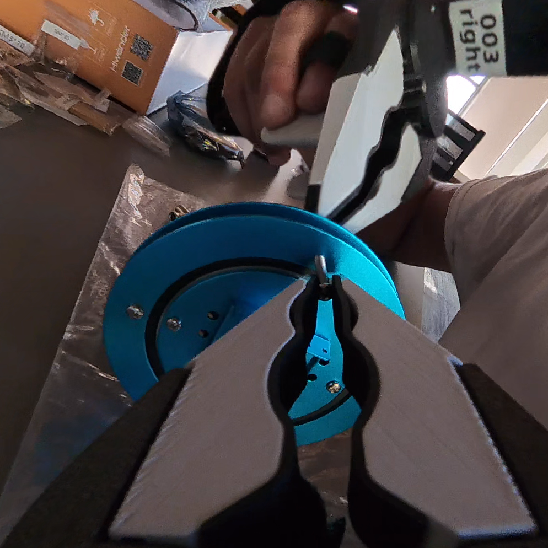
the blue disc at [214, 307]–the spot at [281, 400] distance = 7.7cm
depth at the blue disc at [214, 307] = 16.4cm
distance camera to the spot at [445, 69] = 25.6cm
